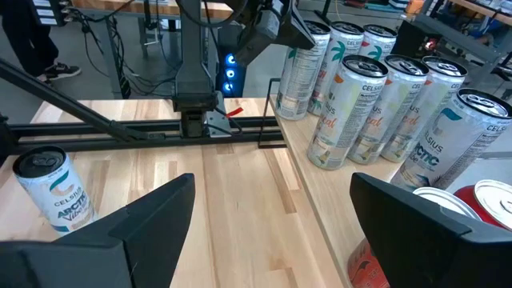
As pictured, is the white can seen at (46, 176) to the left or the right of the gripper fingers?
left
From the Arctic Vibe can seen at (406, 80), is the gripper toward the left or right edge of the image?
left
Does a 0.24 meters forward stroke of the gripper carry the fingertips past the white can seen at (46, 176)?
yes
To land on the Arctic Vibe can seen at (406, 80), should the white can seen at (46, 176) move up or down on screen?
up
